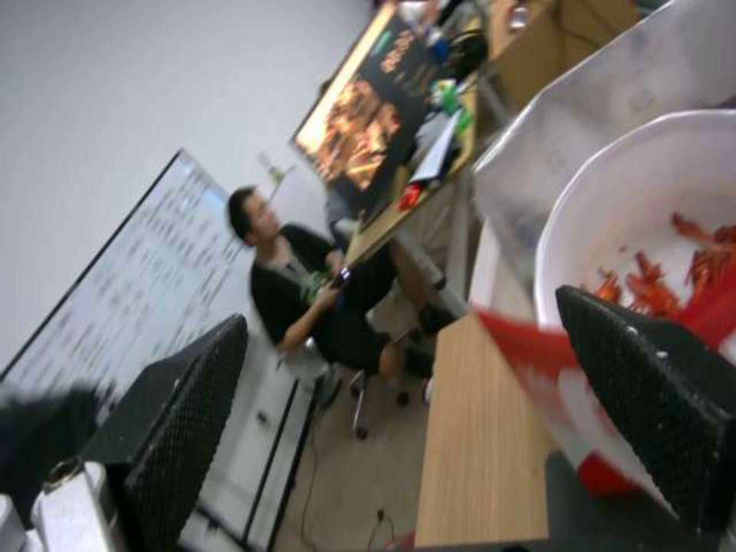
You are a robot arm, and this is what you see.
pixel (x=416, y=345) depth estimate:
2.30 metres
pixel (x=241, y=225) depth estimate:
1.94 metres
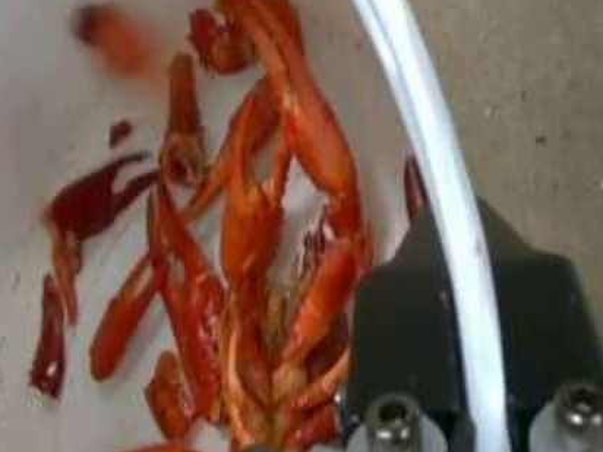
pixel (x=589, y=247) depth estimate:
0.74 metres
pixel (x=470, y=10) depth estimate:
0.85 metres
